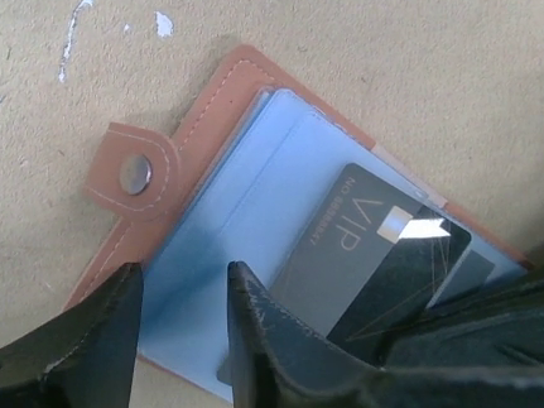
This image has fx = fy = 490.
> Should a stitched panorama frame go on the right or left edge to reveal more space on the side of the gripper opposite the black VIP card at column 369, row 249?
left
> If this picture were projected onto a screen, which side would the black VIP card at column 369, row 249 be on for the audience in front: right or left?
right
